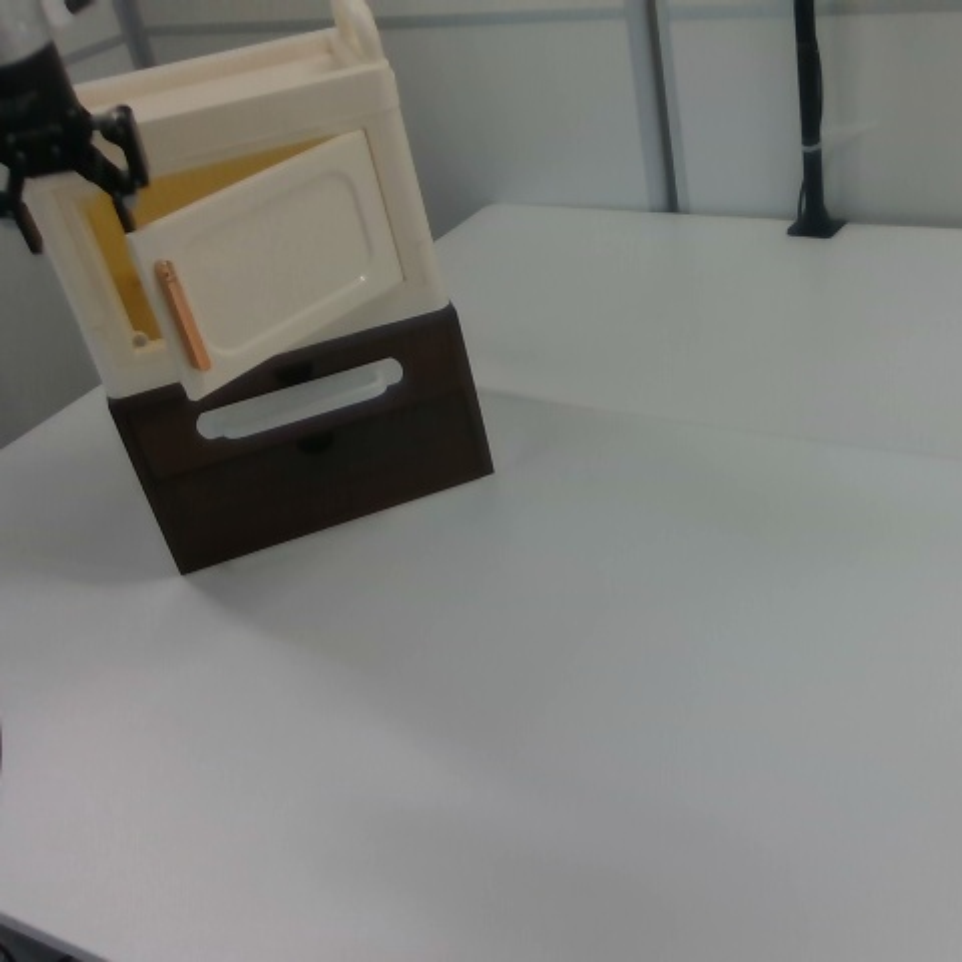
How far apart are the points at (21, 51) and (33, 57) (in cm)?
2.8
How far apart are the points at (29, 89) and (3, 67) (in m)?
0.025
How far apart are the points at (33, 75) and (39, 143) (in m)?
0.069
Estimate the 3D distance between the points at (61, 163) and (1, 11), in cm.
13.8
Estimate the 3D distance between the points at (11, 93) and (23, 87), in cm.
1.0
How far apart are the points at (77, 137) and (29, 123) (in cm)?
4.6
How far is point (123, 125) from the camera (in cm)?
93.7
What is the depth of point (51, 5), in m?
0.867
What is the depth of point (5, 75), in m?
0.866
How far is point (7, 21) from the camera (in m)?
0.837
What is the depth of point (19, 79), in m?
0.869
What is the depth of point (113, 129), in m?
0.938
